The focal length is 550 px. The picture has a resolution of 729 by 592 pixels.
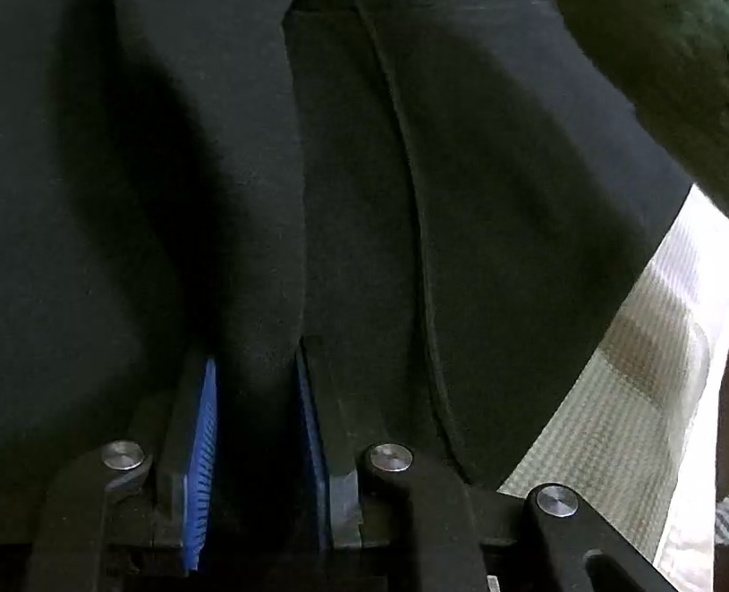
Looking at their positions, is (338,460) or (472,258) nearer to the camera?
(338,460)

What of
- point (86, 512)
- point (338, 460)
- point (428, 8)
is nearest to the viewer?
point (86, 512)

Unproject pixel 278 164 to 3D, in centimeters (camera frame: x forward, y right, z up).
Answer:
(14.3, -2.3, 3.5)

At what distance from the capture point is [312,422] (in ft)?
0.311

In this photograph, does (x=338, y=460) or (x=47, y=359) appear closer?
(x=338, y=460)

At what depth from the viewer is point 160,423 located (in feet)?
0.284

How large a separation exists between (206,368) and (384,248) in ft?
0.244

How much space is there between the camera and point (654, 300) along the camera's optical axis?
0.803ft

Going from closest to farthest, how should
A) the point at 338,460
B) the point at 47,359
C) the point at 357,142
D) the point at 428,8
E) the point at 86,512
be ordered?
the point at 86,512, the point at 338,460, the point at 47,359, the point at 357,142, the point at 428,8

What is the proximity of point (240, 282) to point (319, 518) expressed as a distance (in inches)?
2.61

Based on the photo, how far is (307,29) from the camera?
7.29 inches

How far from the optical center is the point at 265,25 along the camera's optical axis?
16.2cm

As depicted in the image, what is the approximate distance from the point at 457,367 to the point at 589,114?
0.612 feet

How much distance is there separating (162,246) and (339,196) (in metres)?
0.058

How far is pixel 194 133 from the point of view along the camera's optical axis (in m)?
0.131

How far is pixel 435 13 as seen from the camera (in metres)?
0.238

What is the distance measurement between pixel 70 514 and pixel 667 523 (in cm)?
23.2

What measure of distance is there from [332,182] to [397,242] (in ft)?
0.089

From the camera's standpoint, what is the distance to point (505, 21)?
0.273 m

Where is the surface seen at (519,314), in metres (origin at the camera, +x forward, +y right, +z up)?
(0.185, 0.053, -0.007)

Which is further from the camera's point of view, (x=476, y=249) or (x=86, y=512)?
(x=476, y=249)

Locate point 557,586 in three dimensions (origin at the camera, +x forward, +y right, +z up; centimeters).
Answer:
(5.9, 2.5, -3.6)

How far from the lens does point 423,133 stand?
19.5 cm
